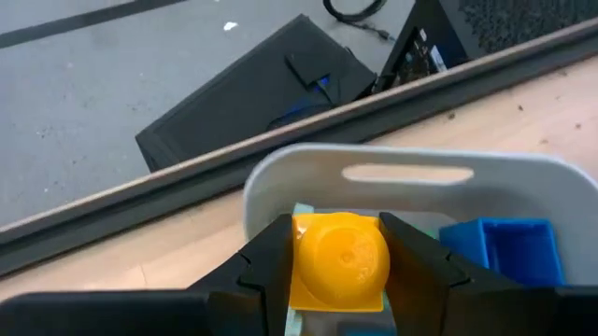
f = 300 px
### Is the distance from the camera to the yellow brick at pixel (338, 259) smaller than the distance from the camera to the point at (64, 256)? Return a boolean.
True

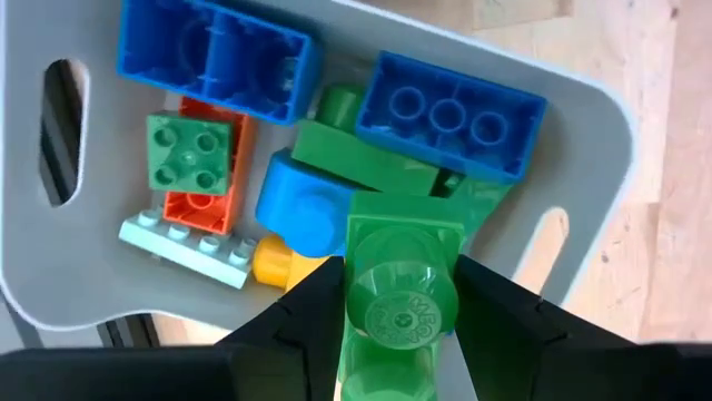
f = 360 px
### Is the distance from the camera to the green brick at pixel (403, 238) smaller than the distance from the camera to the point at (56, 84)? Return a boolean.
True

